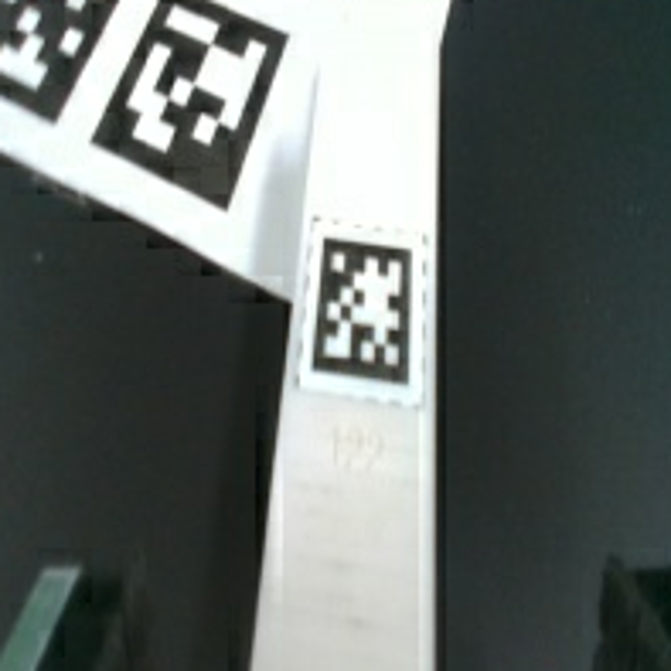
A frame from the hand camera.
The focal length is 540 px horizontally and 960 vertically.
What's the camera depth reading for the thin flat white marker board near (127, 52)? Use millimeters. Number only. 184
Find the real distance, not the image one, between the thin flat white marker board near (127, 52) and the black-and-white tag near (359, 376). Use millimeters. Number only. 122
Which of the point at (35, 550) and the black-and-white tag near (359, 376) is at the greater distance from the camera? point at (35, 550)
Guess how far the point at (495, 628) is from the lens. Use millimeters. Number only. 121
Range to the point at (471, 277)? Use millimeters. Number only. 152
What is the depth value of the point at (291, 287)? Use millimeters. Number only. 152
